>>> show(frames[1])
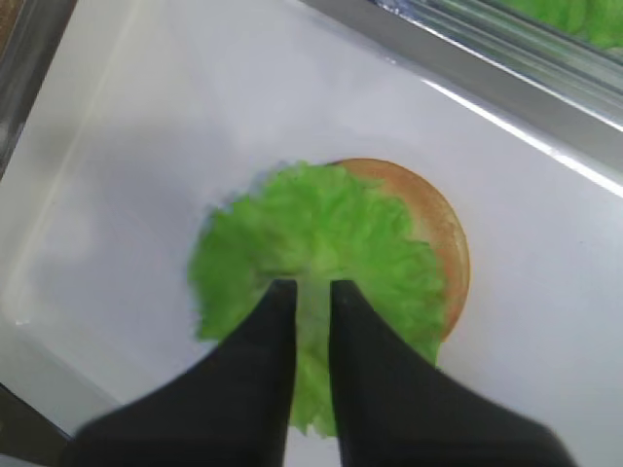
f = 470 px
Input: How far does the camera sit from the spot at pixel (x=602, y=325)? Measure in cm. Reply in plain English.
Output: About 20.4 centimeters.
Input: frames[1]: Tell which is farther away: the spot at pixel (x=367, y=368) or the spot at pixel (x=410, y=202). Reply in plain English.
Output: The spot at pixel (x=410, y=202) is deeper.
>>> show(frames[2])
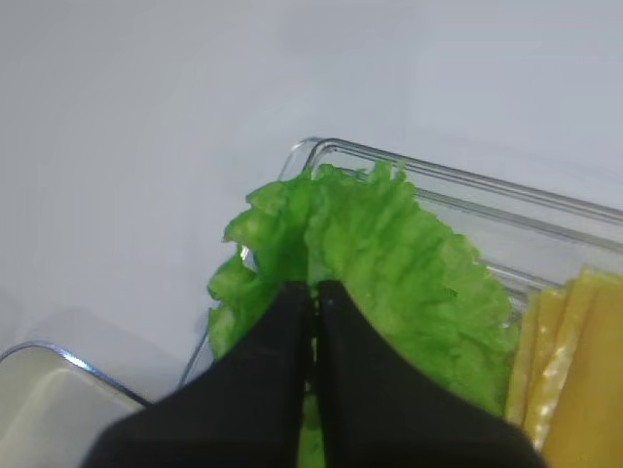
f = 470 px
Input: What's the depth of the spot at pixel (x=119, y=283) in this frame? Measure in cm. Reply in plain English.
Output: About 27.6 centimeters from the camera.
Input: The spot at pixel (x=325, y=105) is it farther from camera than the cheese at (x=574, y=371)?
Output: yep
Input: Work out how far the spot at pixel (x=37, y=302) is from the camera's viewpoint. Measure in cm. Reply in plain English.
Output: Depth: 28.3 centimeters.
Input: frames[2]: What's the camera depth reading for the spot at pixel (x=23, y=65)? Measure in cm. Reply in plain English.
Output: It's about 37.2 centimeters away.
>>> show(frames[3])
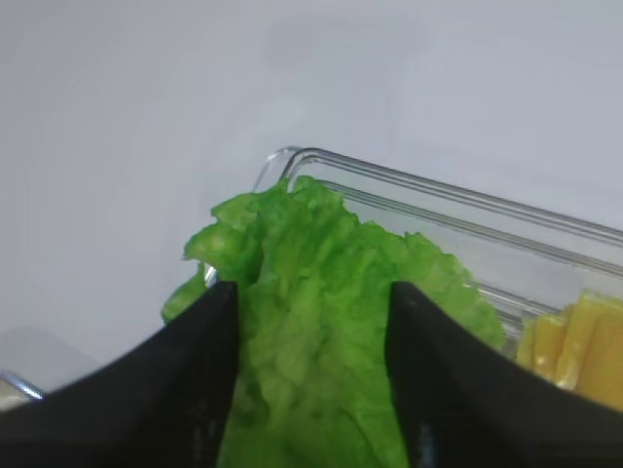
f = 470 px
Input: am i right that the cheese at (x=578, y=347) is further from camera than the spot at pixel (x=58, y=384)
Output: nope
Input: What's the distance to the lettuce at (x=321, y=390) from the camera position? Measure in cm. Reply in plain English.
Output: Maybe 16.4 centimeters.
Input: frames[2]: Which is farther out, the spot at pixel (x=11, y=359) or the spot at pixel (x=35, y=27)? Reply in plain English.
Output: I think the spot at pixel (x=35, y=27).
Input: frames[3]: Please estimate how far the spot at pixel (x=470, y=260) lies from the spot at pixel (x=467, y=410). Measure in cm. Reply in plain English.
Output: Around 13.3 centimeters, point to point.
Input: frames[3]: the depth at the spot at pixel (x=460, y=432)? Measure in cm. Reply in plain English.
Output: 6.7 centimeters, roughly.
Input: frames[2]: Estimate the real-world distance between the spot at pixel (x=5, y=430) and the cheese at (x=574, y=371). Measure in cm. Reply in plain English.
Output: They're about 27.7 centimeters apart.
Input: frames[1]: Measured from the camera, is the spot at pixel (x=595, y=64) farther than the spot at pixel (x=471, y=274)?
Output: nope
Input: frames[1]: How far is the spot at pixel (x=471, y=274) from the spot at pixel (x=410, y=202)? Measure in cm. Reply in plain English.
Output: About 4.6 centimeters.
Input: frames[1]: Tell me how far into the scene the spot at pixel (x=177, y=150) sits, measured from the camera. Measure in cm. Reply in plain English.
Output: The spot at pixel (x=177, y=150) sits about 24.1 centimeters away.
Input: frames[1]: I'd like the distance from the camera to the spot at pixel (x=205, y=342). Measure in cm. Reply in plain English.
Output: 24.6 centimeters, roughly.
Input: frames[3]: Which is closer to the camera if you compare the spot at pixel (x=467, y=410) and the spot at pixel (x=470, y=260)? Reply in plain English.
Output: Going with the spot at pixel (x=467, y=410).
